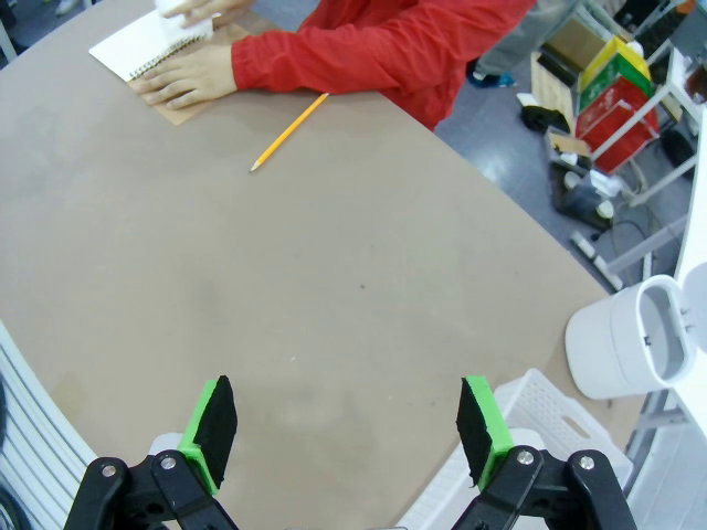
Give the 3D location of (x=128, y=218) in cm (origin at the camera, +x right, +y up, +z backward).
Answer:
(-27.0, 6.7, -42.4)

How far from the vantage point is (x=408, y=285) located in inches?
18.34

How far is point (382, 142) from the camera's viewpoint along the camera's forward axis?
20.84 inches

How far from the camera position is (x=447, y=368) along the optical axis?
0.442 m

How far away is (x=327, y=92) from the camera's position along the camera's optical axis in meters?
0.526

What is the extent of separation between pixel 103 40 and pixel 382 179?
1.801 feet

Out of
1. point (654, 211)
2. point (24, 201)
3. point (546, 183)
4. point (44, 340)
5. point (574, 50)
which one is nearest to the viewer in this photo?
point (44, 340)

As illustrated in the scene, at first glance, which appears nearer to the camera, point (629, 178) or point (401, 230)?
point (401, 230)

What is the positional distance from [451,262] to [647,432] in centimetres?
176.9

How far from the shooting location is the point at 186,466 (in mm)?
85

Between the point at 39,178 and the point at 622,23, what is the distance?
366.4 centimetres

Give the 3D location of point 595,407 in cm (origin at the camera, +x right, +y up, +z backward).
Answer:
(33.4, -18.5, -46.0)

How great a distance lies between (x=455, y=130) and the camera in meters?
1.767

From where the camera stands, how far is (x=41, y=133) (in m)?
0.434

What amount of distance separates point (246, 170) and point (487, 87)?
1.922 meters

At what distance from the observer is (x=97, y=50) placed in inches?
19.60

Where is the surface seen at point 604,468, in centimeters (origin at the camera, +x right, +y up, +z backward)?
(6.3, -4.9, -7.8)

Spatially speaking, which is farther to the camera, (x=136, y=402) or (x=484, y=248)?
(x=484, y=248)

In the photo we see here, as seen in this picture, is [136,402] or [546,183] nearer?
[136,402]

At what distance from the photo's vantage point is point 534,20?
1.530 m

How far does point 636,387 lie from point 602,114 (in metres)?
1.949

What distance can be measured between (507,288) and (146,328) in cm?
43.7

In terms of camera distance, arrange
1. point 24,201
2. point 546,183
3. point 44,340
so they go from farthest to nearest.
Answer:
point 546,183 → point 24,201 → point 44,340
